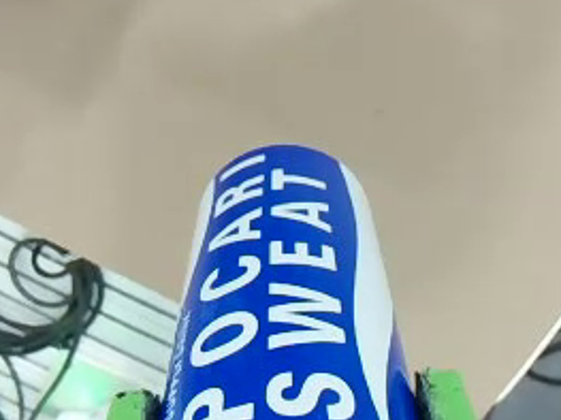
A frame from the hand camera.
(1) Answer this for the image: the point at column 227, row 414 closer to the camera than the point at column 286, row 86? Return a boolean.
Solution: true
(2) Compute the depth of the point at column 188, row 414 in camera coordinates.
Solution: 123 millimetres
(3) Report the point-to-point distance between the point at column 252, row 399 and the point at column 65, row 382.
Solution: 653 millimetres
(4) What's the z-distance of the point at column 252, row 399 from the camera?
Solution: 119 millimetres
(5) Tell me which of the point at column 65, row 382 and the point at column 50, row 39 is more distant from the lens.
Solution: the point at column 65, row 382
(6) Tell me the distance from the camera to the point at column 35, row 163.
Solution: 491 millimetres
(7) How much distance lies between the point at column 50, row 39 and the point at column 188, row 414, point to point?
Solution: 385 millimetres
